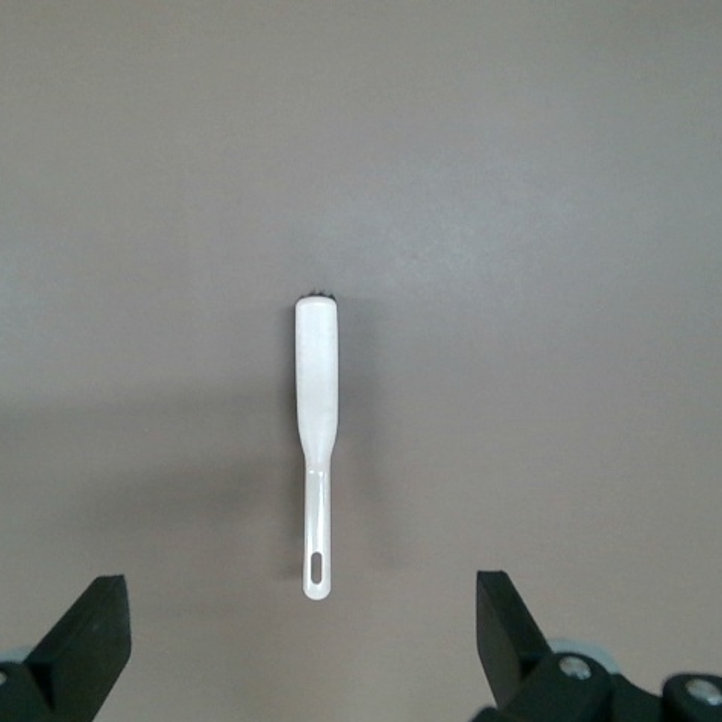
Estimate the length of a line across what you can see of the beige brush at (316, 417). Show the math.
True span: about 28.1 cm
Opposite edges: (316, 294), (316, 599)
Span in pixels = 599 - 294 = 305 px
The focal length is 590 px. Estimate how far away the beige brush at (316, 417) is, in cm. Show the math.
Distance = focal length * true span / span in pixels = 590 * 28.1 / 305 = 54.4 cm
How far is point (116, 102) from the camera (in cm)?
56.5
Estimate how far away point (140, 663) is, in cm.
63.2
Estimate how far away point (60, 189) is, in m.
0.576
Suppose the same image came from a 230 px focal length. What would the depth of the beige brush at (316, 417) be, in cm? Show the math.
Distance = focal length * true span / span in pixels = 230 * 28.1 / 305 = 21.2 cm
